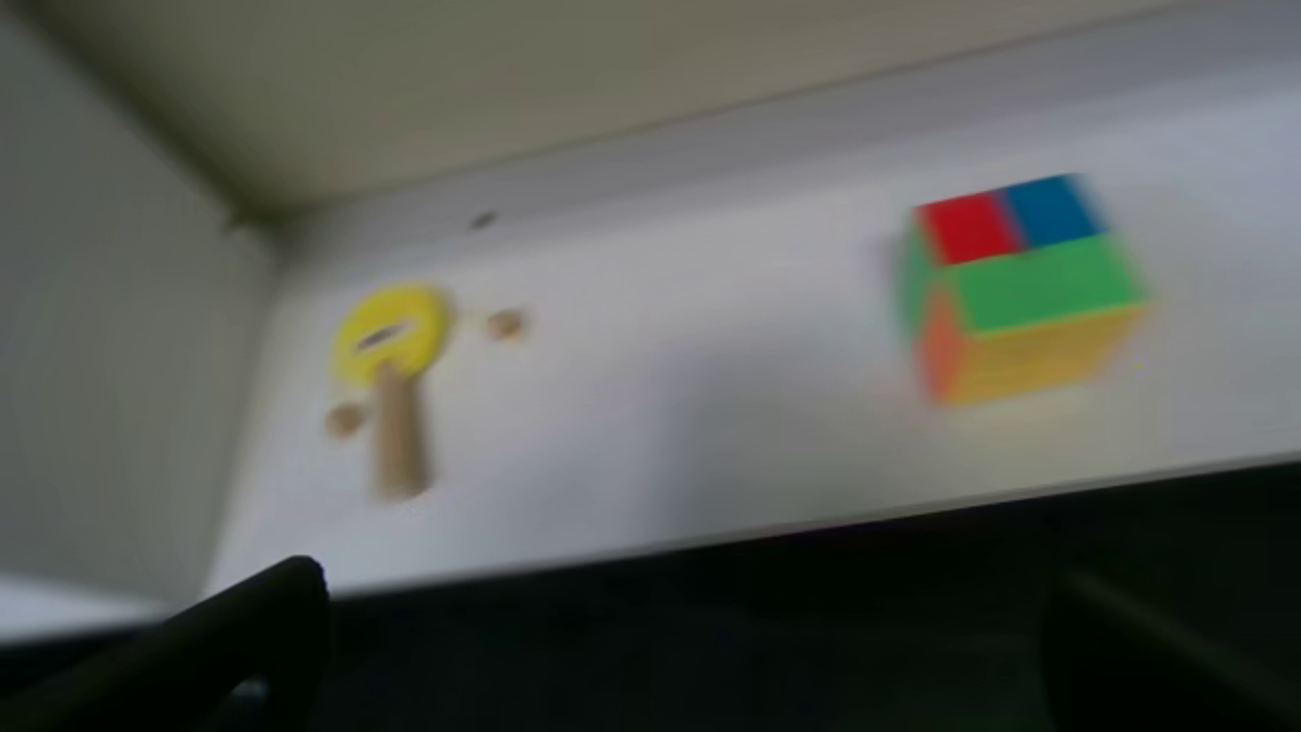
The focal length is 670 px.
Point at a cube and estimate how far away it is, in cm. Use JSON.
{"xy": [1023, 295], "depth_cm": 19.3}
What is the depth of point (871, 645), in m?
0.282
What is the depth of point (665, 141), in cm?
32.1
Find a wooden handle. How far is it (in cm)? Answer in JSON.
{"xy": [399, 446], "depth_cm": 26.5}
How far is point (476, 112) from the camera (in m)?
0.309
